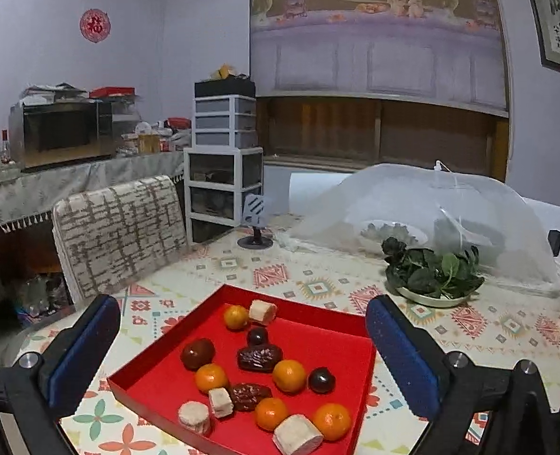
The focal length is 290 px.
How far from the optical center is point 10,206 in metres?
0.76

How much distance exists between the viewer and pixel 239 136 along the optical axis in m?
1.56

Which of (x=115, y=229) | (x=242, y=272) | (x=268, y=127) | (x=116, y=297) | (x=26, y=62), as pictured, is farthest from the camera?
(x=268, y=127)

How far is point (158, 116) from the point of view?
6.333 feet

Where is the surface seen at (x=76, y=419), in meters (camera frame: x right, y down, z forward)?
(-0.193, 0.199, 0.191)

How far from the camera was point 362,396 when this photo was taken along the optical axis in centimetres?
26.4

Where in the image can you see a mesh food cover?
(435,211)

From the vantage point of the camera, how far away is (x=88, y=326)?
0.07m

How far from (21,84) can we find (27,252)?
3.087 ft

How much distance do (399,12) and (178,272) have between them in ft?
5.39

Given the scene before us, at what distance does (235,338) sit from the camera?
0.36 metres

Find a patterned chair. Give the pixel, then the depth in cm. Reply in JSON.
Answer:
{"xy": [118, 231], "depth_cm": 64.0}

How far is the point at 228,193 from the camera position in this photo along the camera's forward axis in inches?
64.32

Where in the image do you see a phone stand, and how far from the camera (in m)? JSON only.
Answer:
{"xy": [255, 222], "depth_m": 0.644}

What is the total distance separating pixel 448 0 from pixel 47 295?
259.1cm

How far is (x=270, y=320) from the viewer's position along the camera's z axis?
0.39 meters

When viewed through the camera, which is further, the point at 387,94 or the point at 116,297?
the point at 387,94

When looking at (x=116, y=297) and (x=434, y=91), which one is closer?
(x=116, y=297)

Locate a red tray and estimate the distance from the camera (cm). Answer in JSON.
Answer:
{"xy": [333, 345], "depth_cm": 35.6}

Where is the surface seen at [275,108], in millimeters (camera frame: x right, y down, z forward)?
(-17, -775, 1797)

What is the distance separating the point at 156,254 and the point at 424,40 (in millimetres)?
1606
